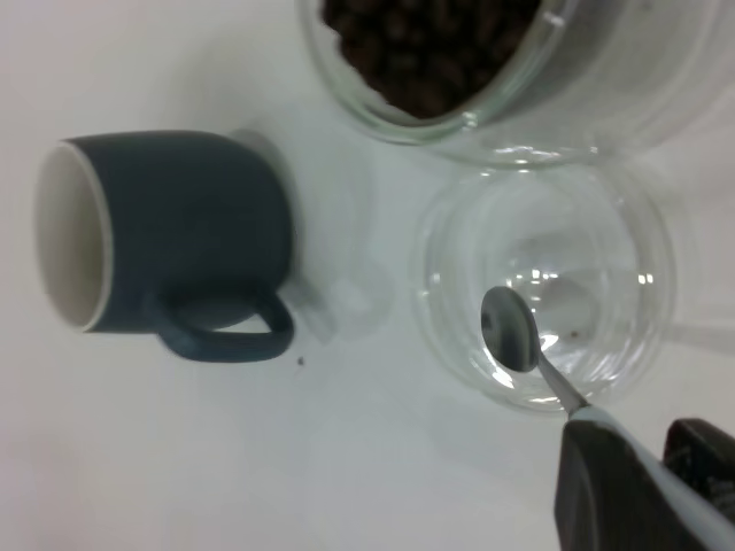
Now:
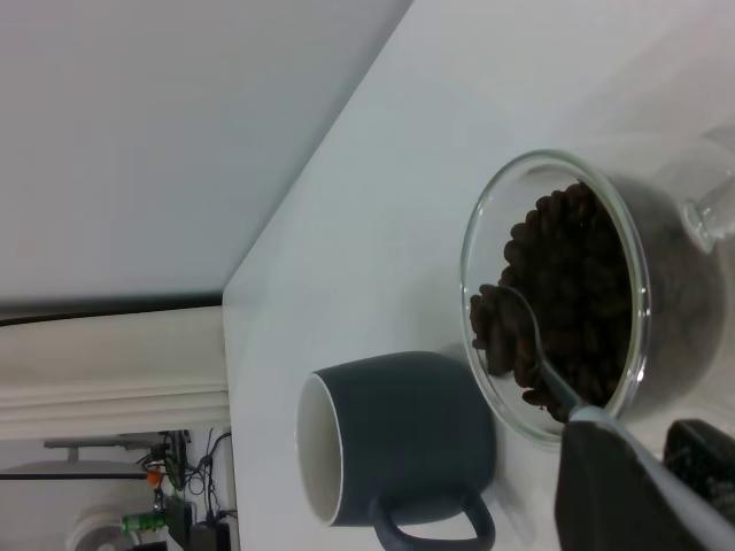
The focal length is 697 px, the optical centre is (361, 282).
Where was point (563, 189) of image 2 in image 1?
out of view
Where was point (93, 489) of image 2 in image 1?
out of view
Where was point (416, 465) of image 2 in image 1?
[205, 255]
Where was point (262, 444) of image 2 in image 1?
out of view
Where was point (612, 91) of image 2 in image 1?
out of view
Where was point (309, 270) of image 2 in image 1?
[35, 70]
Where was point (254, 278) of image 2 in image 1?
out of view
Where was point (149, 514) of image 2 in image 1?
out of view
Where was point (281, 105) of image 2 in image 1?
out of view
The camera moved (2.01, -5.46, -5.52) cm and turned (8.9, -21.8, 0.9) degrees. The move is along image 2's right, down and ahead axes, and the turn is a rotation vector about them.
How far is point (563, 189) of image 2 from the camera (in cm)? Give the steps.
Match in image 1: out of view, so can't triangulate
Estimated depth ~ 22.0 cm
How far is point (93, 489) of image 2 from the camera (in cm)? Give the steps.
Match in image 1: out of view, so can't triangulate
Estimated depth ~ 264.4 cm
